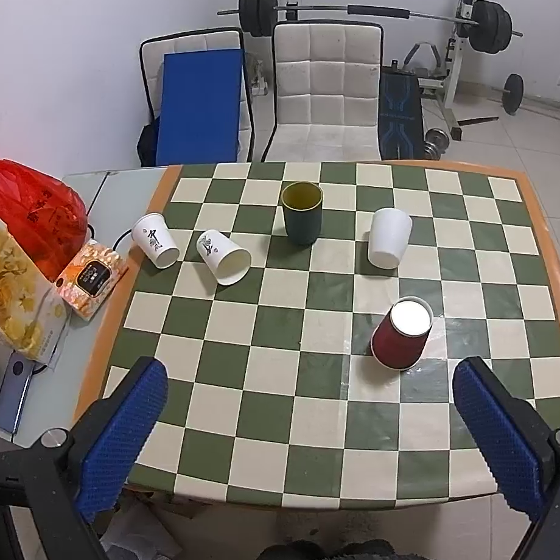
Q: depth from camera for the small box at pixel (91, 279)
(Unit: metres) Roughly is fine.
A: 0.60 metres
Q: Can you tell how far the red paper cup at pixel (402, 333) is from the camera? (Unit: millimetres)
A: 486 millimetres
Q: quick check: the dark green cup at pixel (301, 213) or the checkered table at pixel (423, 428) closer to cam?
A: the checkered table
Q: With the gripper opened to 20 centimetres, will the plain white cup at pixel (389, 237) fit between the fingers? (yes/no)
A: yes
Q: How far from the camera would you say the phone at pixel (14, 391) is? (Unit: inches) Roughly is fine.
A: 20 inches
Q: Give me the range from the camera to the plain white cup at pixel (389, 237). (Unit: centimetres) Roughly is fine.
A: 63 centimetres
